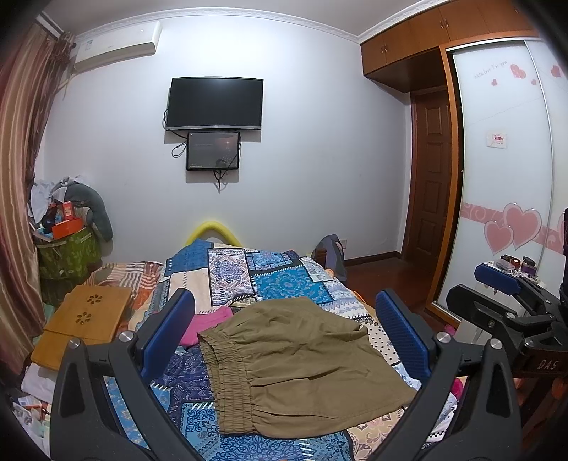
what is distance of the surface at (x=384, y=147) to the camera
Roughly is fine. Answer in a sentence.
Answer:
That's 2.1 m.
what is distance of the surface at (x=186, y=255) to the camera
Roughly is fine. Answer in a sentence.
Answer:
That's 0.9 m.
what is distance of the surface at (x=388, y=180) to the camera
Roughly is fine. Answer in a sentence.
Answer:
That's 2.2 m.
what is distance of the surface at (x=321, y=150) to the camera
Roughly is fine. Answer in a sentence.
Answer:
That's 1.8 m.
